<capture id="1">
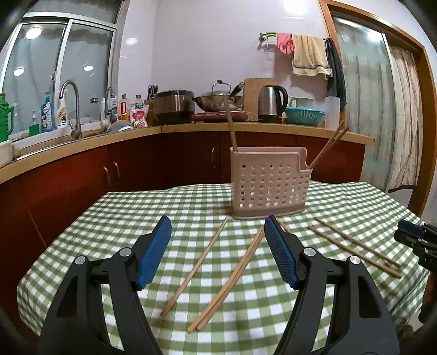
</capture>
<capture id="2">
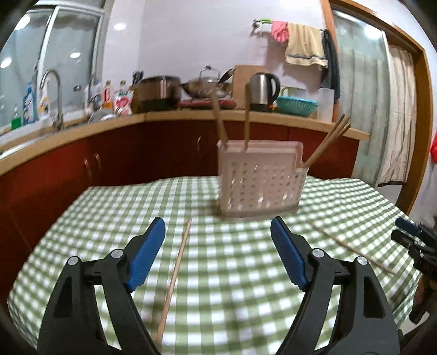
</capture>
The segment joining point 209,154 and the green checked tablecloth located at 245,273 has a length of 632 mm.
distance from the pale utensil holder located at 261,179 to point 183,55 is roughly 1349 mm
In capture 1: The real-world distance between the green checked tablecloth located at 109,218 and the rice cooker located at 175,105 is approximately 838 mm.
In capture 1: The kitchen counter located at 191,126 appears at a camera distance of 824 mm.
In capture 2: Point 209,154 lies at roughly 789 mm from the camera.
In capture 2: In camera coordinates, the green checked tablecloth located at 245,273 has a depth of 211 mm.
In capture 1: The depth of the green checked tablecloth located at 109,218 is 337 mm.
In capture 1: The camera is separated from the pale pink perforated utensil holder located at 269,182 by 326 mm.
